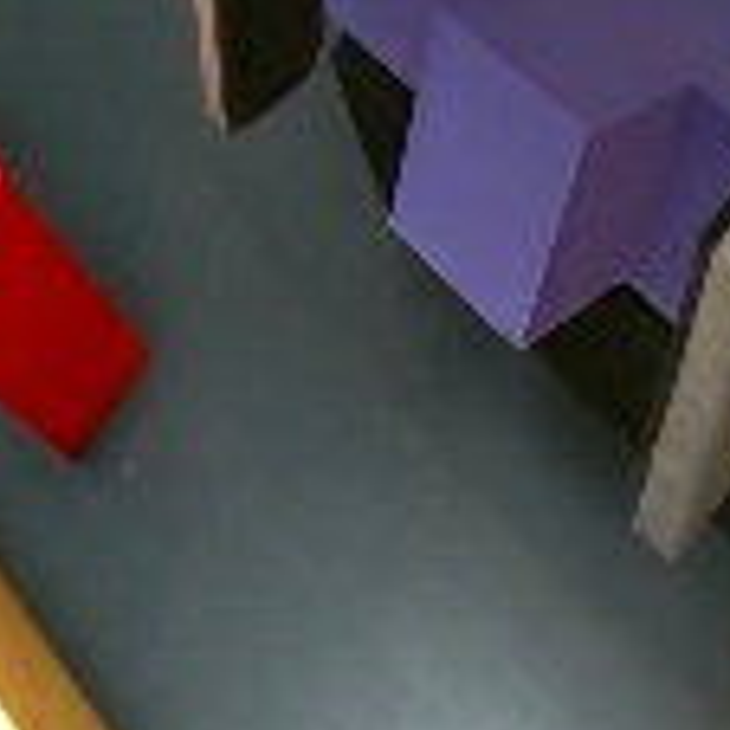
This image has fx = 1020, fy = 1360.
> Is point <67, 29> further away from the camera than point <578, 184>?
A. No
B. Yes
B
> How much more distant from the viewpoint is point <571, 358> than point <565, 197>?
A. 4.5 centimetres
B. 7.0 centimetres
B
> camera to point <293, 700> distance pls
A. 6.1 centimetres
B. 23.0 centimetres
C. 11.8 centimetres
B
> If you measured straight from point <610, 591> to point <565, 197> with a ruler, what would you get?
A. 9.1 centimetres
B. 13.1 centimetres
A
